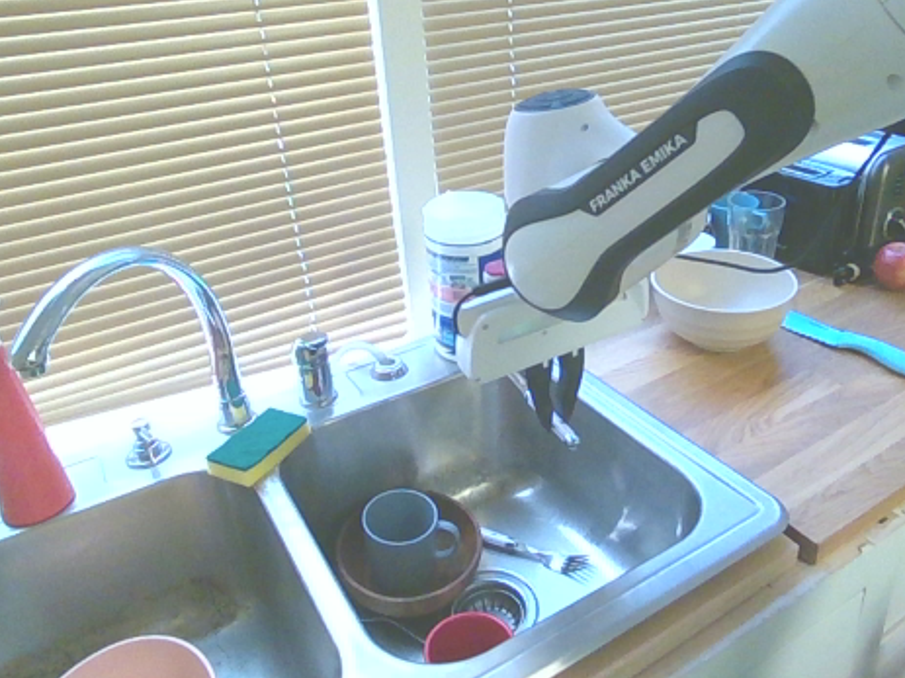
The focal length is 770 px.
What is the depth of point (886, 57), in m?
0.40
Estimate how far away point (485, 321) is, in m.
0.69
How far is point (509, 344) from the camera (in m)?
0.71
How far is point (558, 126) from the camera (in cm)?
61.5
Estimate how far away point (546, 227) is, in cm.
53.3
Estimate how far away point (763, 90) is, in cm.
41.9
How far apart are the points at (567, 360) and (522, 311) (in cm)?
9.5
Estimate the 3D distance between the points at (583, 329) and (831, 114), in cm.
37.2
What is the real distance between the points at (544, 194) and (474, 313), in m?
0.19
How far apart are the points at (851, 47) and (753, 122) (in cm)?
6.0
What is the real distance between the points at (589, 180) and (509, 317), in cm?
22.4
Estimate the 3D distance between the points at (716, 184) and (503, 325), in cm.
29.4
